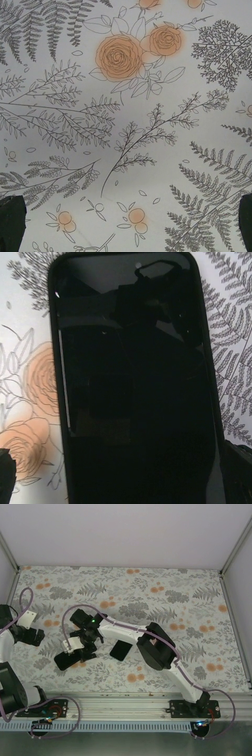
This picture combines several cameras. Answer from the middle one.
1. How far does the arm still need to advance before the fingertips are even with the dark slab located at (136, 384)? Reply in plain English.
The remaining forward travel before the fingers are even with the dark slab located at (136, 384) is 3.0 centimetres.
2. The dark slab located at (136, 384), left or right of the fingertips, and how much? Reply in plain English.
The left/right displacement of the dark slab located at (136, 384) relative to the tool tip is 0.7 centimetres right.
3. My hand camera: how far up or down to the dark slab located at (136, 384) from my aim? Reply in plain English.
Aligning the fingers with the dark slab located at (136, 384), as seen in the wrist camera, takes a vertical move of 2.1 centimetres up.
